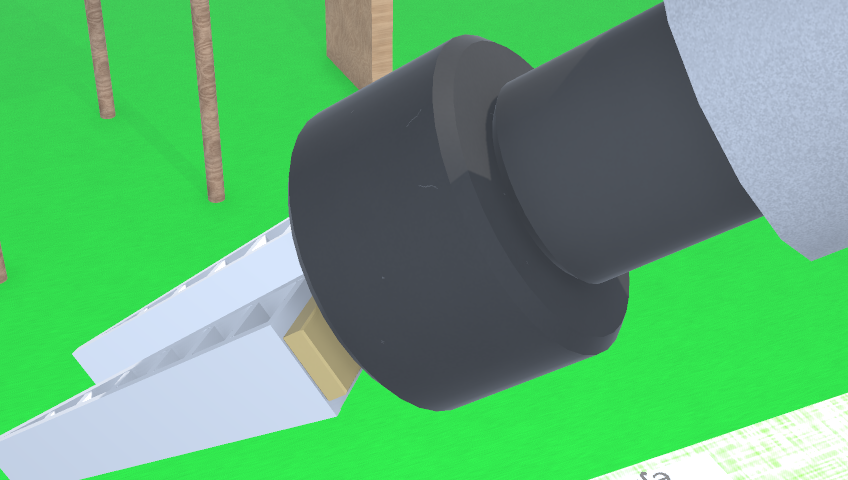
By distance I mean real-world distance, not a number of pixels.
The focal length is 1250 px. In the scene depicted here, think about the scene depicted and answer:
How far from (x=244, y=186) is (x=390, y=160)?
186.3 centimetres

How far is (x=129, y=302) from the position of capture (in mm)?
1824

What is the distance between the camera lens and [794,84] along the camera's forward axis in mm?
229

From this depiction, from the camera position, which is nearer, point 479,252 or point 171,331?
point 479,252

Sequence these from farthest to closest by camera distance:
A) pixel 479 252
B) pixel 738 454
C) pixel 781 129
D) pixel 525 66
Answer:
pixel 738 454, pixel 525 66, pixel 479 252, pixel 781 129

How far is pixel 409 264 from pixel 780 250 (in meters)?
1.791

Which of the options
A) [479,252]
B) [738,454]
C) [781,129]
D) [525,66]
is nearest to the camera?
[781,129]

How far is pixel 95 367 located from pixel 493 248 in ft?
0.603

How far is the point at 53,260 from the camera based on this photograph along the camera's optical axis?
1913 mm

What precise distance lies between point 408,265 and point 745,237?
1.805 m

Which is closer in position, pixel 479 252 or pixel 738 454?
pixel 479 252

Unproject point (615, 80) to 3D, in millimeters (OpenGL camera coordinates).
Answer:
(40, 33, -261)

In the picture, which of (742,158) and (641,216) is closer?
(742,158)

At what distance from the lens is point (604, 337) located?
0.949 ft

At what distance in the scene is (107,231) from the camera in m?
1.985

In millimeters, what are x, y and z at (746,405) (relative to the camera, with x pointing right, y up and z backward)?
(426, -218, -1651)

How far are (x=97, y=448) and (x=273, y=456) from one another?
4.085 feet

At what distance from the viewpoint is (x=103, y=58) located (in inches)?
88.39

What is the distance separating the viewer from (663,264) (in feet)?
6.332

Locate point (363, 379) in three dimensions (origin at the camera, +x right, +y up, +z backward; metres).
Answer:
(-0.081, -0.188, -1.684)

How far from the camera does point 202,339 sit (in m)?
0.307

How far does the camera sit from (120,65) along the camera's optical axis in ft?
8.212

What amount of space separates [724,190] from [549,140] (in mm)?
38
